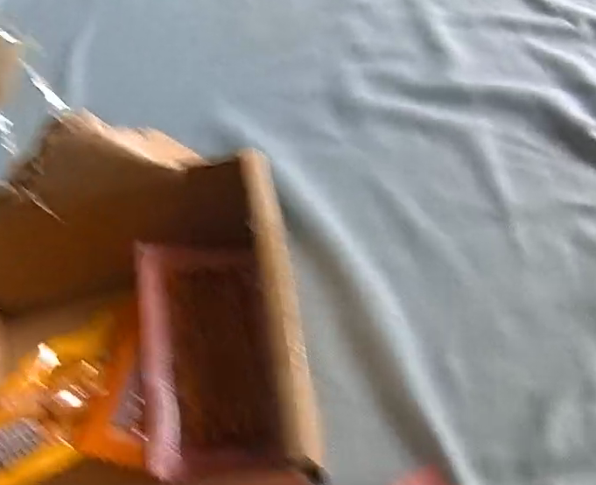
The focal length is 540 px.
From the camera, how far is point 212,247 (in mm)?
234

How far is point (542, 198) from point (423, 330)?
0.317 ft

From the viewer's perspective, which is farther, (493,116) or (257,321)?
(493,116)

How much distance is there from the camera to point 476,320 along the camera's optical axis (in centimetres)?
22.1

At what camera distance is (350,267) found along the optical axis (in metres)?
0.243

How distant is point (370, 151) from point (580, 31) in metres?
0.195

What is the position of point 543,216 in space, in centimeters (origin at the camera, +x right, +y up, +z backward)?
(11.9, 1.7, -24.4)

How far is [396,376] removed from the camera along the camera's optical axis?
213mm

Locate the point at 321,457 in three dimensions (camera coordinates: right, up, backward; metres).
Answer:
(0.011, -0.081, -0.199)

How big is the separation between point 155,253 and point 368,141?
13.5cm

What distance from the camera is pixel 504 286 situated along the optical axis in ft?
0.746

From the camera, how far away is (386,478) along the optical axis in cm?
19.1

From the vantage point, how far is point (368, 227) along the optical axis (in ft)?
0.839

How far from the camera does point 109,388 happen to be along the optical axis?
188mm

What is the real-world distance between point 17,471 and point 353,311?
148 millimetres

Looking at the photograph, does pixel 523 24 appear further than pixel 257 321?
Yes

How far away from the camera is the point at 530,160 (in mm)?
269

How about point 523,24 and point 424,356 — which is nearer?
point 424,356

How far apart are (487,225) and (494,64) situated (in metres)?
0.141

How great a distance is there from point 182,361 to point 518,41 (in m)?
0.306

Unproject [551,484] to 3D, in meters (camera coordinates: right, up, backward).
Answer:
(0.098, -0.081, -0.172)
